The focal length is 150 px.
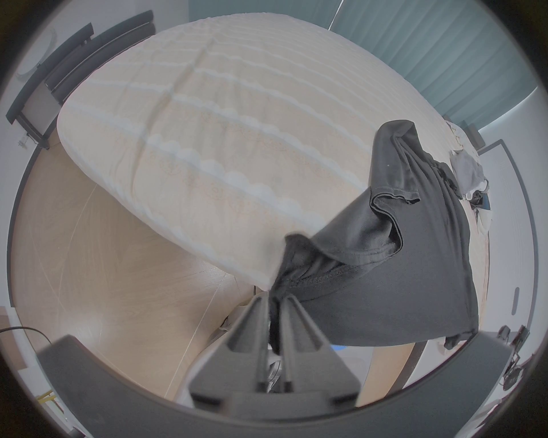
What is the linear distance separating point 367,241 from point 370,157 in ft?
0.45

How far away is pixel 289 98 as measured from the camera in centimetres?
18.0

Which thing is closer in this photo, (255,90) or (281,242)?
(281,242)

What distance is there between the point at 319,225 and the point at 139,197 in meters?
0.19

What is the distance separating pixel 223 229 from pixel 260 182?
2.26 inches

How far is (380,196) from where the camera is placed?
15.5cm

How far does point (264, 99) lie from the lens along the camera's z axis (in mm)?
170

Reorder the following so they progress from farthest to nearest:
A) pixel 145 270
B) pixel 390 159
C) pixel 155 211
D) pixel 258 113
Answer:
1. pixel 145 270
2. pixel 390 159
3. pixel 258 113
4. pixel 155 211

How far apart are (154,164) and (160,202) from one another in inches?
1.72

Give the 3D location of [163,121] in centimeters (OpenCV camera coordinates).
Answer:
(-13.0, -11.6, 13.2)

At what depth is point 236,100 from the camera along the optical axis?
159mm

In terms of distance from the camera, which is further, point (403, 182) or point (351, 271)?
point (403, 182)

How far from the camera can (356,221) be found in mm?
142

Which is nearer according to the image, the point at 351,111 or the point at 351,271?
the point at 351,271

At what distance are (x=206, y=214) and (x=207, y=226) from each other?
0.01 m

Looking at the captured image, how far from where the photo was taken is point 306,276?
0.12 metres

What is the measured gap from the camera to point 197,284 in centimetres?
54.5

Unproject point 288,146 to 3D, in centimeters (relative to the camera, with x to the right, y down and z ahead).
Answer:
(1.7, -8.2, 15.8)

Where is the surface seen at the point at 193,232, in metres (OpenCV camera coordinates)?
(-0.072, 0.012, 0.125)

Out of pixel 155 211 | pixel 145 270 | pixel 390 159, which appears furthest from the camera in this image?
pixel 145 270

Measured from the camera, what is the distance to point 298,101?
0.18m

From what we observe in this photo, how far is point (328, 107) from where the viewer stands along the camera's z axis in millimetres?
194

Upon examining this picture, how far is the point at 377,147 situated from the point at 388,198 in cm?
9.3
